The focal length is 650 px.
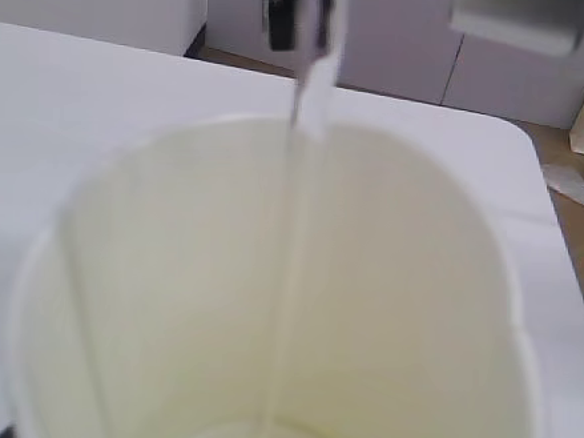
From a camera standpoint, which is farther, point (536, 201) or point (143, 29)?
point (143, 29)

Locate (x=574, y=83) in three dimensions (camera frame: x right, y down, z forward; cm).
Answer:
(85.5, -41.2, 207.7)

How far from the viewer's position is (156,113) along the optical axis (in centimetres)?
43.5

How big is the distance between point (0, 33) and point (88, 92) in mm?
110

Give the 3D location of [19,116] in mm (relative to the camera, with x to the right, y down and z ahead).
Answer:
(-172, -65, 406)

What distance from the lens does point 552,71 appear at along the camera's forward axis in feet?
6.758

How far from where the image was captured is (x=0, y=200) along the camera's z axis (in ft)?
1.109

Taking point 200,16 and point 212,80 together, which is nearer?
point 212,80

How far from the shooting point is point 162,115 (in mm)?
434

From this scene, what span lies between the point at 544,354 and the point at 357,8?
5.952ft

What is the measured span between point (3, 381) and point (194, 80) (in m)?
0.287

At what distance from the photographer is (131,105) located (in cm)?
43.7

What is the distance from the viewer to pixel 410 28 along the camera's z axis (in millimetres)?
2005

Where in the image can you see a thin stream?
(285,285)

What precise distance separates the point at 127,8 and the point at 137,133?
3.406 ft

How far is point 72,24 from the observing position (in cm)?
109.7

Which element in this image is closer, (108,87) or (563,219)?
(108,87)

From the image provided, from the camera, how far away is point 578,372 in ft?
0.998
